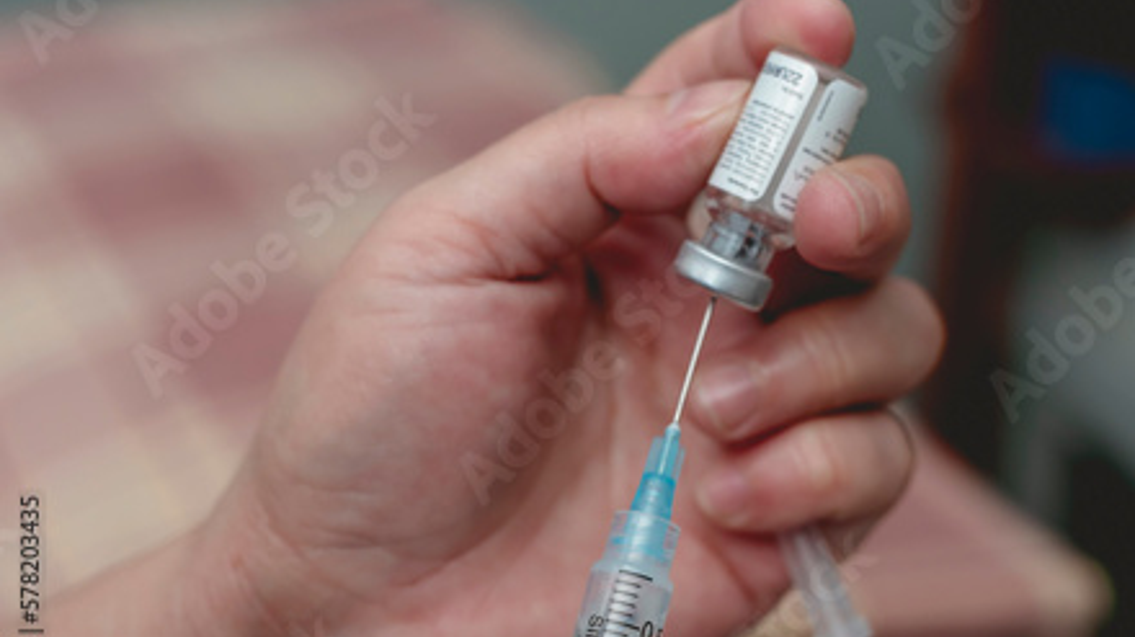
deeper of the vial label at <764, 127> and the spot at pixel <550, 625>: The spot at pixel <550, 625>.
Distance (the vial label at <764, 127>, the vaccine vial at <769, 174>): 6 mm.
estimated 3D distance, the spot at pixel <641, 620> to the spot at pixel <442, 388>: 55 mm.
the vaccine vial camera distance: 265 mm.
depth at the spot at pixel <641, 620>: 260 mm.
